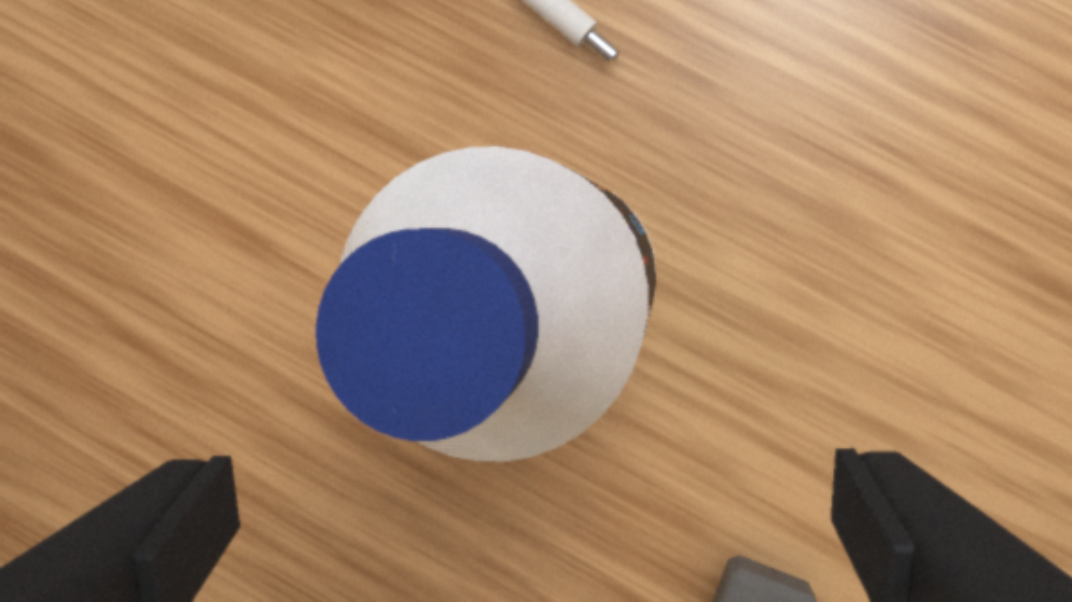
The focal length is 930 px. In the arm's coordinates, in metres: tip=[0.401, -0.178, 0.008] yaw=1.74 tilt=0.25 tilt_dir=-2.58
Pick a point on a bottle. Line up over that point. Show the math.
Bottle: at (472, 311)
Going straight down, the gripper lands at: (578, 403)
Offset right in the picture ≈ -0.011 m
Offset up in the picture ≈ 0.020 m
Picture right, in the arm's axes = (cos(yaw), sin(yaw)) = (cos(1.74), sin(1.74)) = (-0.168, 0.986)
Picture up, in the arm's axes = (-sin(yaw), cos(yaw)) = (-0.986, -0.168)
Move = offset right · picture right + offset up · picture up = -0.011 · (-0.168, 0.986) + 0.020 · (-0.986, -0.168) = (-0.018, -0.014) m
New position = tip + move = (0.401, -0.178) + (-0.018, -0.014) = (0.383, -0.192) m
Distance to move = √((-0.018)² + (-0.014)²) = 0.023 m
Lined up to begin with (within 0.02 m)? 0.023 ≥ 0.02, so no
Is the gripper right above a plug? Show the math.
Plug: at (559, 11)
Going straight down, the gripper lands at: (578, 403)
Offset right in the picture ≈ -0.015 m
Offset up in the picture ≈ 0.094 m
Picture right, in the arm's axes = (cos(yaw), sin(yaw)) = (cos(1.74), sin(1.74)) = (-0.168, 0.986)
Picture up, in the arm's axes = (-sin(yaw), cos(yaw)) = (-0.986, -0.168)
Move = offset right · picture right + offset up · picture up = -0.015 · (-0.168, 0.986) + 0.094 · (-0.986, -0.168) = (-0.090, -0.031) m
New position = tip + move = (0.401, -0.178) + (-0.090, -0.031) = (0.311, -0.209) m
Distance to move = √((-0.090)² + (-0.031)²) = 0.095 m
Lined up (within 0.02 m)? 0.095 ≥ 0.02, so no
